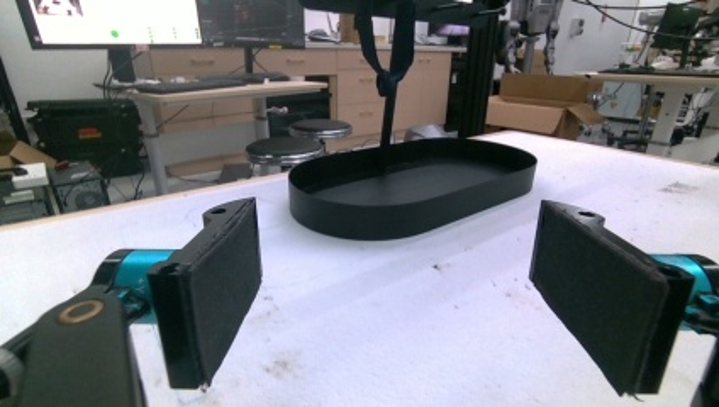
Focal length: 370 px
Between the tray at (x=416, y=189) and the spot at (x=635, y=107), what's the distance?
A. 5.36 m
B. 10.68 m
A. 5.36 m
Length of the straight line joining the spot at (x=177, y=245) and the spot at (x=426, y=50)?
A. 8.95 m
B. 3.49 m
C. 5.59 m
D. 14.34 m
B. 3.49 m
Quick sanity check: the tray at (x=416, y=189) more than 0.7 m out from the camera?
A. No
B. Yes
A. No
quick q: the spot at (x=426, y=50) under 6.4 m from the cam?
A. Yes
B. No
A. Yes
Would you say the spot at (x=177, y=245) or the spot at (x=333, y=58) is farther from the camera?
A. the spot at (x=333, y=58)
B. the spot at (x=177, y=245)
A. the spot at (x=333, y=58)
Which of these is closer to the viewer: the spot at (x=635, y=107) or the spot at (x=524, y=77)?
A. the spot at (x=524, y=77)
B. the spot at (x=635, y=107)
A. the spot at (x=524, y=77)
